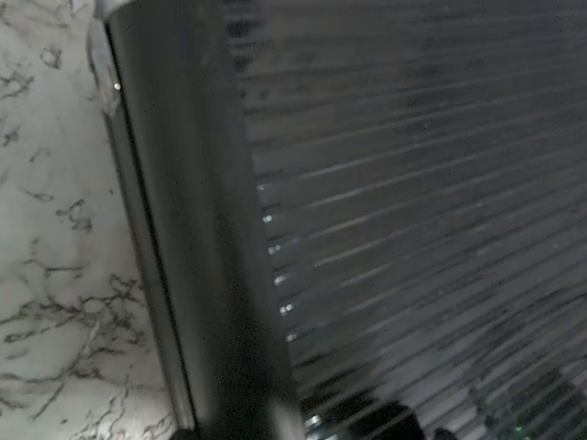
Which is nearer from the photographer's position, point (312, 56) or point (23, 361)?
point (312, 56)

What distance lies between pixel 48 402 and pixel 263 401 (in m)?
0.069

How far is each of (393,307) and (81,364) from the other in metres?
0.078

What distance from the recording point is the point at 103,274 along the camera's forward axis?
0.117m

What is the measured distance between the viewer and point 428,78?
9.4cm

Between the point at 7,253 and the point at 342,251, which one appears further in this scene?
the point at 7,253

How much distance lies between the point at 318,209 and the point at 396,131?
2.4 cm

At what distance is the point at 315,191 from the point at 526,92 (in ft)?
0.207

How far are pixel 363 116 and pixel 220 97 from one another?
28mm

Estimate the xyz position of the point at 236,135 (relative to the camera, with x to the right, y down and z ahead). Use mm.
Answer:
(-9, -13, 73)

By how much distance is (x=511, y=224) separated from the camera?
10.7 centimetres

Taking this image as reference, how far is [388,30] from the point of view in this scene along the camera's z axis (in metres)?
0.088

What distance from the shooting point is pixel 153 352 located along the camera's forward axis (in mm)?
123

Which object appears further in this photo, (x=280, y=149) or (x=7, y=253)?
(x=7, y=253)

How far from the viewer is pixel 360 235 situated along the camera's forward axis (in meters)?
0.085

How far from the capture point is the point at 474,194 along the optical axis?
0.101 m

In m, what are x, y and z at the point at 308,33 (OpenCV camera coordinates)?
(0.003, -0.031, 0.080)

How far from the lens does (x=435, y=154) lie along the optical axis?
95 millimetres

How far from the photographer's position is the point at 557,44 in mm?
113

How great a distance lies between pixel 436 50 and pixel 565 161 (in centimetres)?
4.8

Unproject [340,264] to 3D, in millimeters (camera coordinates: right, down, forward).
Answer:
(8, 7, 82)
